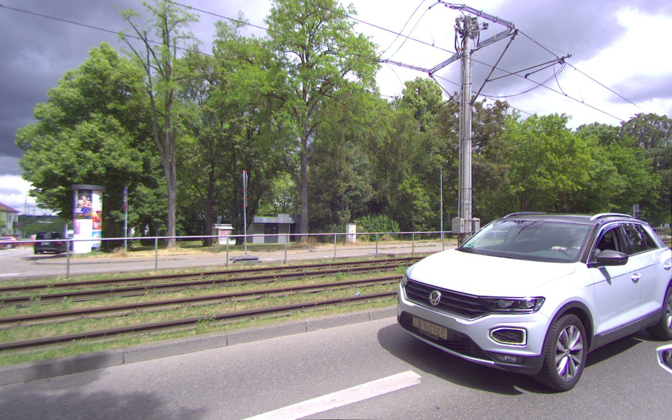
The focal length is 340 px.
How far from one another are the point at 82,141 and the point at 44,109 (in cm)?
264

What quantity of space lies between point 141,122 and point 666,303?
1070 inches

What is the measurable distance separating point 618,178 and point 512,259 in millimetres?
53533

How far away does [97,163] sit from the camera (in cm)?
2167

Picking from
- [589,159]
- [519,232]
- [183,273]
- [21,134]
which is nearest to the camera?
[519,232]

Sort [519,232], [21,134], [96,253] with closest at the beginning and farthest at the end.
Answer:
[519,232] < [96,253] < [21,134]

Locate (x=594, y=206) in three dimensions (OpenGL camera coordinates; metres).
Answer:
(31.93, 0.73, -42.91)

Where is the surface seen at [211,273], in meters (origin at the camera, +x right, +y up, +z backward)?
(-3.56, -1.64, -9.69)

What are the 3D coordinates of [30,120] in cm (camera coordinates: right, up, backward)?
(-2014, 576, -2251)

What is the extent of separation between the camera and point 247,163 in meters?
28.8

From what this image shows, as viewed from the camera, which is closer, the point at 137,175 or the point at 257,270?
the point at 257,270

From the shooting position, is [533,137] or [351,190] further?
[533,137]

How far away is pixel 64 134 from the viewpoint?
2024 centimetres

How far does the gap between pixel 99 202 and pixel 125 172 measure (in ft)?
8.84

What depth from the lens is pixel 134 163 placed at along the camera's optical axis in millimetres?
22767

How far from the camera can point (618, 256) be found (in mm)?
3604

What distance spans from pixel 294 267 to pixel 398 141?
67.1ft

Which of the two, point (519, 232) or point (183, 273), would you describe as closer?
point (519, 232)

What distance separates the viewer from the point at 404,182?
2791 centimetres

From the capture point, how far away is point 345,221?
24.0 meters

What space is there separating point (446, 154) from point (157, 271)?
90.8 ft

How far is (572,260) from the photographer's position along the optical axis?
3.46 metres

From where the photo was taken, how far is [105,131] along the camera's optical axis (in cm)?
2290
